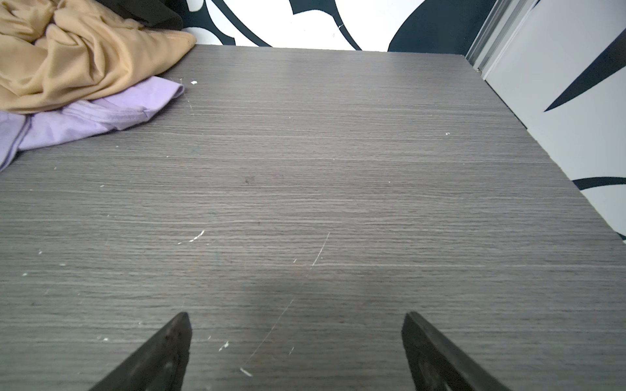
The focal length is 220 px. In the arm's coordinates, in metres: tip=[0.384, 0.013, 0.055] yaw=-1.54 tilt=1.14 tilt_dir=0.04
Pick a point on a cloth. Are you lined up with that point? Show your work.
Cloth: at (96, 53)
Where the gripper would land if it went straight down: (298, 338)
Offset right in the image ~ -0.213 m
Offset up in the image ~ 0.238 m
Image right, in the arm's axes = (cos(yaw), sin(yaw)) = (cos(-1.54), sin(-1.54)) = (0.031, -1.000)
Image up, in the arm's axes = (-sin(yaw), cos(yaw)) = (1.000, 0.031)
Move = offset right * image right + offset up * image up = -0.213 * (0.031, -1.000) + 0.238 * (1.000, 0.031) = (0.231, 0.220) m
New position = tip + move = (0.384, 0.013) + (0.231, 0.220) = (0.615, 0.233) m
Distance to move = sqrt(0.231**2 + 0.220**2) = 0.319 m
Lined up (within 0.02 m)? 0.319 >= 0.02, so no
